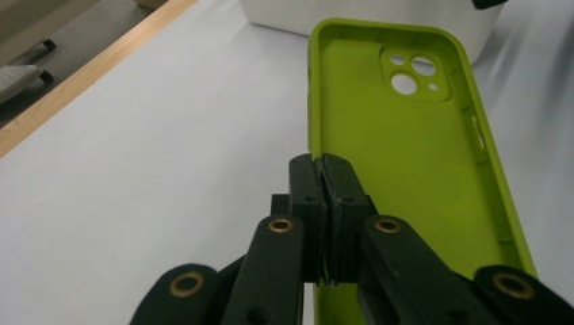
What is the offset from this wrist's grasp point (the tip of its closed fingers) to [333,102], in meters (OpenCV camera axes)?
(0.009, -0.032, 0.006)

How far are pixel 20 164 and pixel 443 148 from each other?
0.397 meters

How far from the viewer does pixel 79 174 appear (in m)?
0.286

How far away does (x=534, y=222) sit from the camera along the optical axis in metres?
0.183

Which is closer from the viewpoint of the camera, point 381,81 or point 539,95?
point 381,81

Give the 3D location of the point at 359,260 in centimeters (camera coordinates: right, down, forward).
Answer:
(1.8, 2.4, 7.3)

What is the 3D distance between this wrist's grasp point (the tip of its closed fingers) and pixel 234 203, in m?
0.134

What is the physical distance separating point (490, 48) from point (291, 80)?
187 millimetres

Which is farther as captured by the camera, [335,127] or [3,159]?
[3,159]

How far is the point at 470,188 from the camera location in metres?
0.103

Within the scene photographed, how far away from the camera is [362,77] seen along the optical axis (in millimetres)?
130

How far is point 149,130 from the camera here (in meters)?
0.300

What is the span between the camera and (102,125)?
31.9cm

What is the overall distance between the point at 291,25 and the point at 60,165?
285 millimetres

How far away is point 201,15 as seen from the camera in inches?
15.96

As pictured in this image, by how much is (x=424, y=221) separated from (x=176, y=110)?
27.6cm

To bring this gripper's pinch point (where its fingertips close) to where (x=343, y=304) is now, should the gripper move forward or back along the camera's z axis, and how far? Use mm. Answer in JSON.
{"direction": "back", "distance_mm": 30}

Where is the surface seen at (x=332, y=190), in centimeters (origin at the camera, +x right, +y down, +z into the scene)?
(1.2, 0.8, 8.0)

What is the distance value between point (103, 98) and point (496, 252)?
394 mm

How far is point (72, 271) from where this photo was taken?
0.230 m

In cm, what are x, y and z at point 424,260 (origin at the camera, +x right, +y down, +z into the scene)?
(2.7, 1.9, 5.8)

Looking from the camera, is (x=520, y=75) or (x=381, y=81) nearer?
(x=381, y=81)

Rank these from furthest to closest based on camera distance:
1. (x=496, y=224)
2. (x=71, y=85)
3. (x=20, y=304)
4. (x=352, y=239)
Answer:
(x=71, y=85) → (x=20, y=304) → (x=496, y=224) → (x=352, y=239)

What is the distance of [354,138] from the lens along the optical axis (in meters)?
0.110

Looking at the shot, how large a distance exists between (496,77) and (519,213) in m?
0.125

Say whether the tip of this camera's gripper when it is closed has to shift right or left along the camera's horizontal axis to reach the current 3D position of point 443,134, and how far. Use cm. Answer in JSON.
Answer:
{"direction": "right", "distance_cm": 5.2}

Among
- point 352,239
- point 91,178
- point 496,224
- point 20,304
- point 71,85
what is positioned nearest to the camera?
point 352,239
